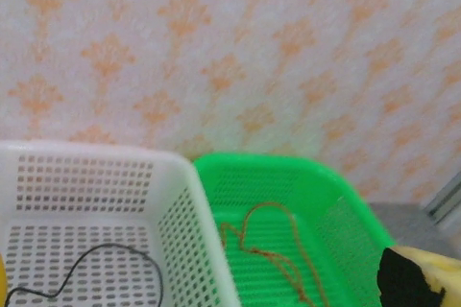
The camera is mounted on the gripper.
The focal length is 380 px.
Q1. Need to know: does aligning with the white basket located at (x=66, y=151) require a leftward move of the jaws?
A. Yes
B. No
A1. A.

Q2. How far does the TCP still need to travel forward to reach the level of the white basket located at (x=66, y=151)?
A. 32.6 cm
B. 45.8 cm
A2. A.

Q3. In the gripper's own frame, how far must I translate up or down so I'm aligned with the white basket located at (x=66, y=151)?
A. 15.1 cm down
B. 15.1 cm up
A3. A.

